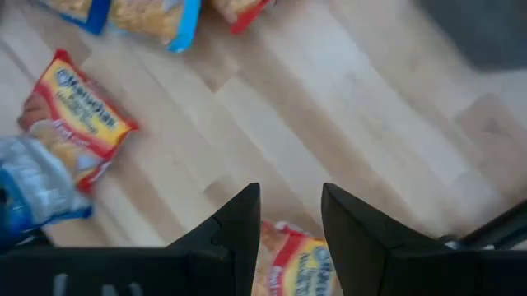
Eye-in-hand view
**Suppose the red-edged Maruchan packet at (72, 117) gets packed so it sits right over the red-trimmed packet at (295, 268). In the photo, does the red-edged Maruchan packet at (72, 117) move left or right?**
right

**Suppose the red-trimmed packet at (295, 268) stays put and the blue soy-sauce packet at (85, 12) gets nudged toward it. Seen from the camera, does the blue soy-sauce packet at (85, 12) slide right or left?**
right

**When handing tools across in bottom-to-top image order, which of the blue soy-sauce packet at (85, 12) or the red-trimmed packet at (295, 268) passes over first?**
the red-trimmed packet

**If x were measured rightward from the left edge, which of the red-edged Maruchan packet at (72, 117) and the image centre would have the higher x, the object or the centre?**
the centre

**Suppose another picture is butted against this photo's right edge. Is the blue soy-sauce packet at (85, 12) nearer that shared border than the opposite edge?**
no

